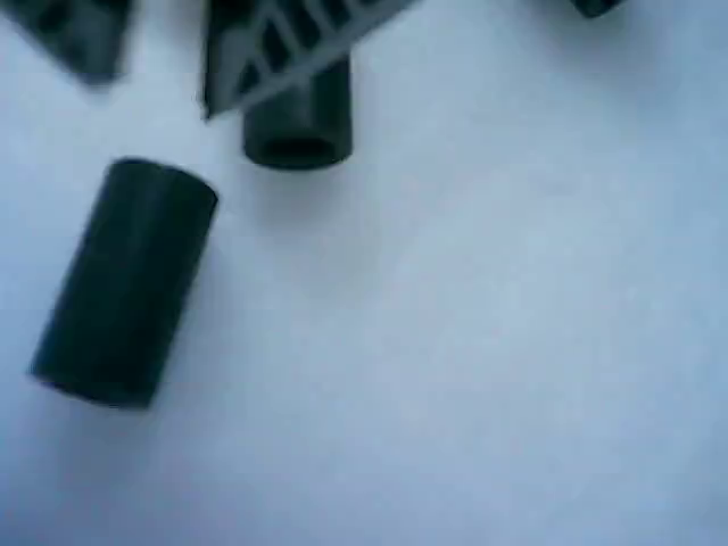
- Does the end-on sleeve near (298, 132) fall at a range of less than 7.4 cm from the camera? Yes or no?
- No
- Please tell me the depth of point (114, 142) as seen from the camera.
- It's 18.8 cm away.
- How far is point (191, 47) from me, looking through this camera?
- Roughly 18.3 cm from the viewpoint.
